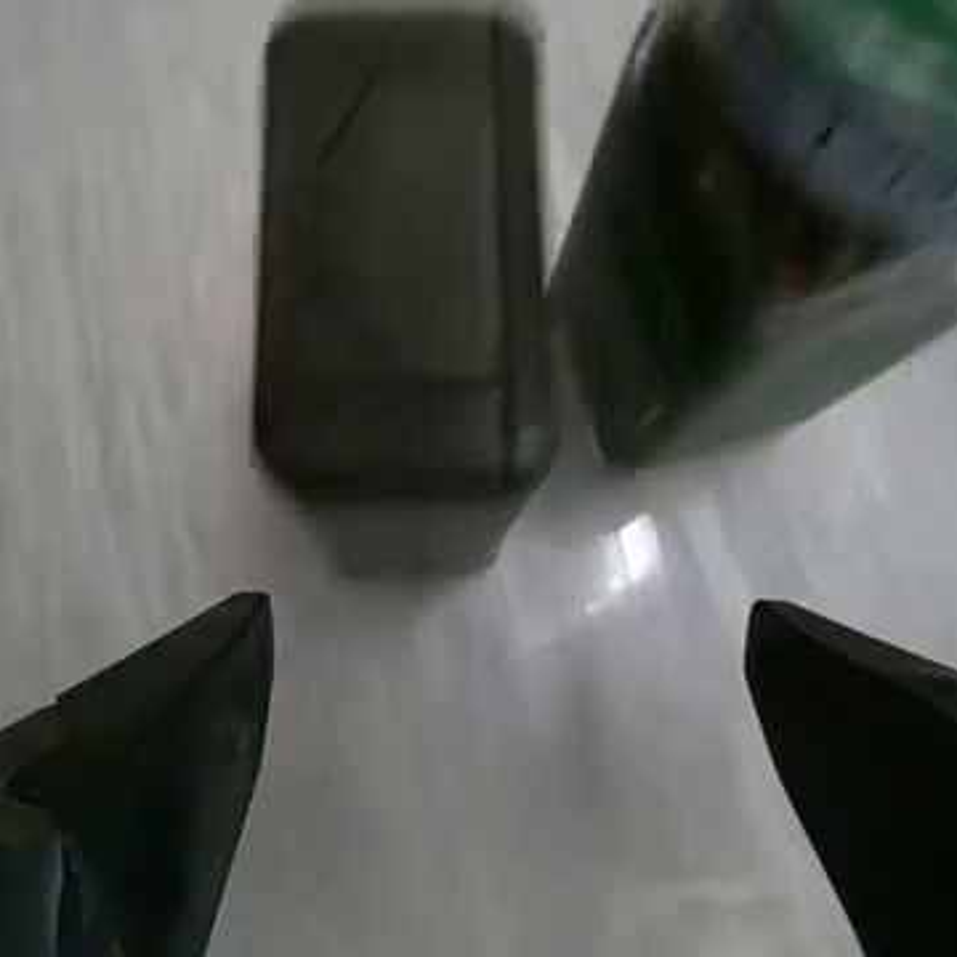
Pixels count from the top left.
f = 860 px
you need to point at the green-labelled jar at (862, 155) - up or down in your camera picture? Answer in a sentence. That's a move up.
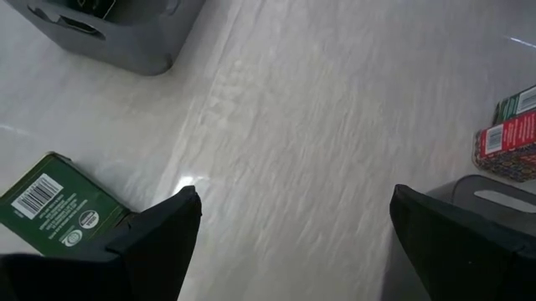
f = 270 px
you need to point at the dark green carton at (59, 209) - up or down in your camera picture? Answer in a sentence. That's a move down.
